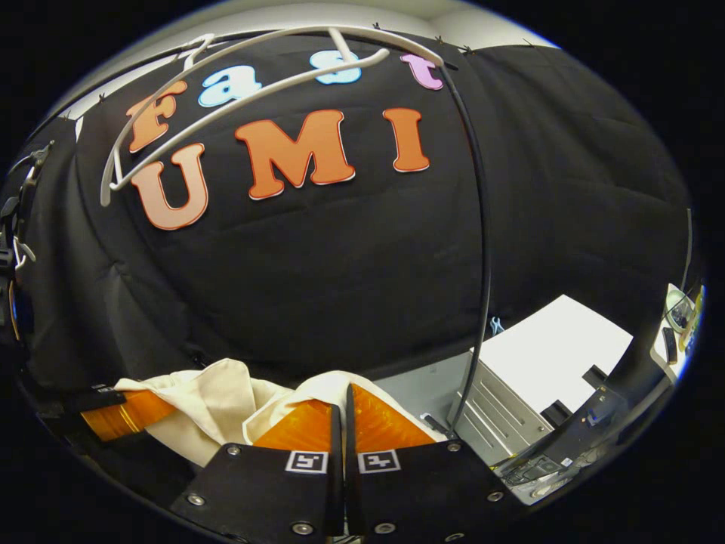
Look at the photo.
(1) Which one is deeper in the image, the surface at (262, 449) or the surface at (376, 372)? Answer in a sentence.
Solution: That would be the surface at (376, 372).
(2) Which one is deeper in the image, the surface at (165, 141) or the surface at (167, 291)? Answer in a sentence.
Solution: That would be the surface at (167, 291).
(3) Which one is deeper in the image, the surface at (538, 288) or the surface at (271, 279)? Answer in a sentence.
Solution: That would be the surface at (538, 288).
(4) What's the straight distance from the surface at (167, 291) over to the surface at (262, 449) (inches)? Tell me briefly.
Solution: Just about 41.8 inches.
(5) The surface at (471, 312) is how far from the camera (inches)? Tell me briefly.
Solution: Depth: 50.1 inches.
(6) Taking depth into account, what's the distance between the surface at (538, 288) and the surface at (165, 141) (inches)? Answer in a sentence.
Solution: It's about 79.8 inches.
